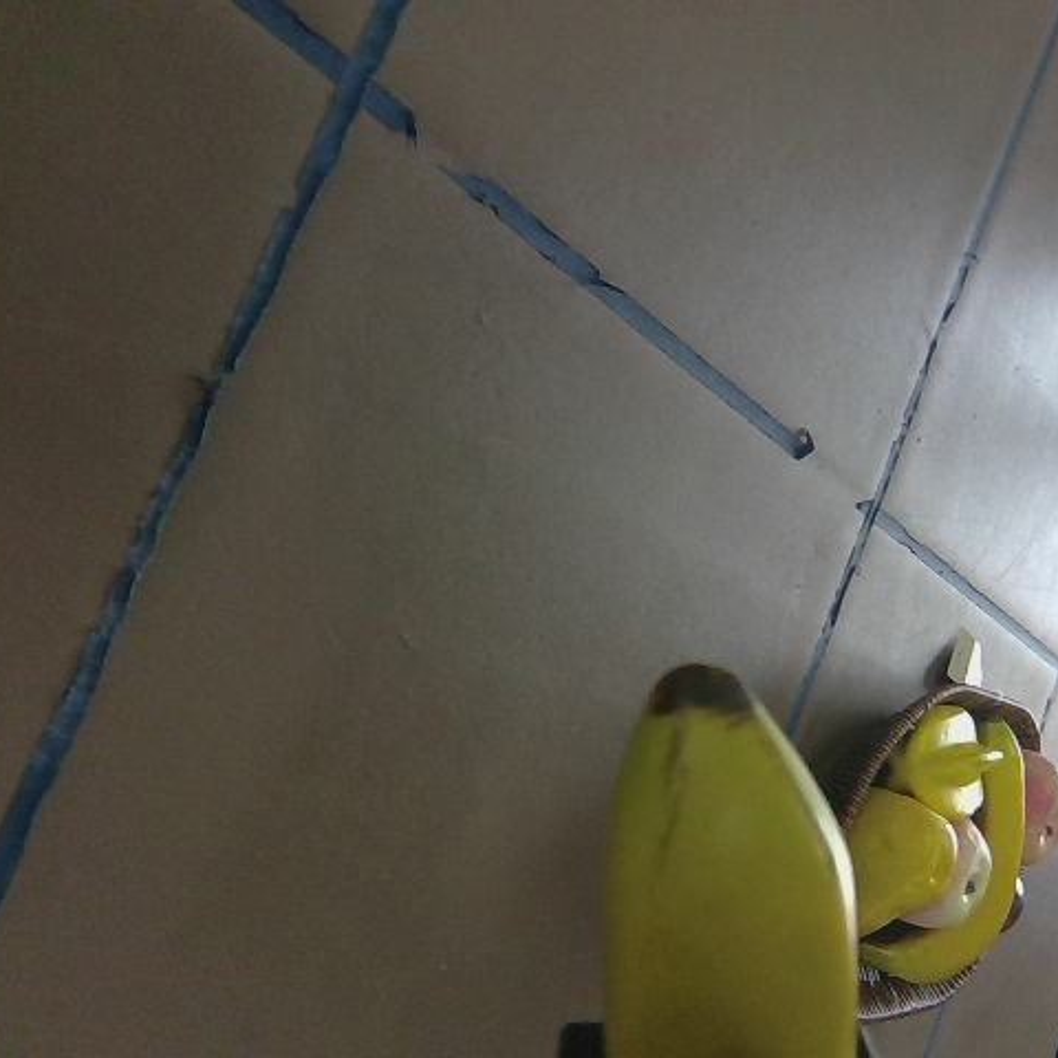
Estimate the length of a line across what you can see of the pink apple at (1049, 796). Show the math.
True span ~ 6.9 cm
Edge pixels: (1049, 759), (1049, 854)
Span in pixels = 854 - 759 = 95 px
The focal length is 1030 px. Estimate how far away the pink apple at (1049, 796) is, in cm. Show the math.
Distance from the camera = focal length * true span / span in pixels = 1030 * 6.9 / 95 = 74.8 cm
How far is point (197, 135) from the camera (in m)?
0.299
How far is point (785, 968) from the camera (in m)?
0.126
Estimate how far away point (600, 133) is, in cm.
40.9
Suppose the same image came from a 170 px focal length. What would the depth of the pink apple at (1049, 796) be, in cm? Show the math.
Distance from the camera = focal length * true span / span in pixels = 170 * 6.9 / 95 = 12.3 cm
